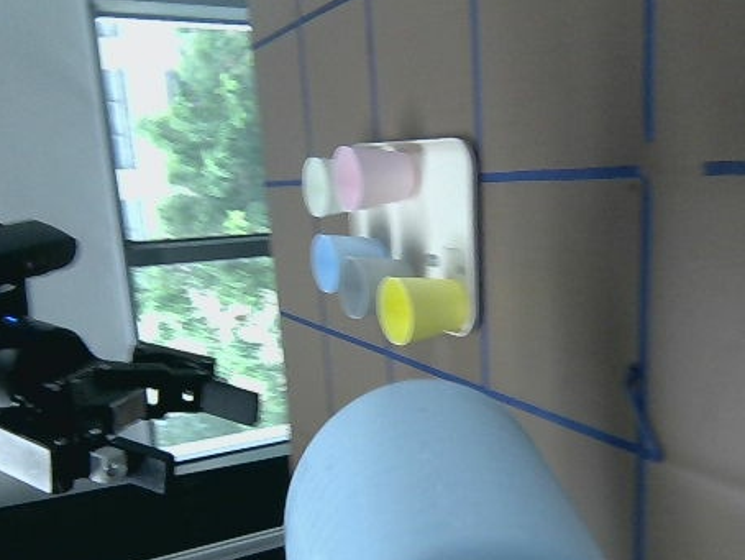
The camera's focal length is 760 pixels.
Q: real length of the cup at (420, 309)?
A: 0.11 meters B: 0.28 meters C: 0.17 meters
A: A
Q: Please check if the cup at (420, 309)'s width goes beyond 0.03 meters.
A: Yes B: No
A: A
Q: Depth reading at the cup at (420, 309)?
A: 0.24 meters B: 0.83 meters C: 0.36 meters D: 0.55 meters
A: B
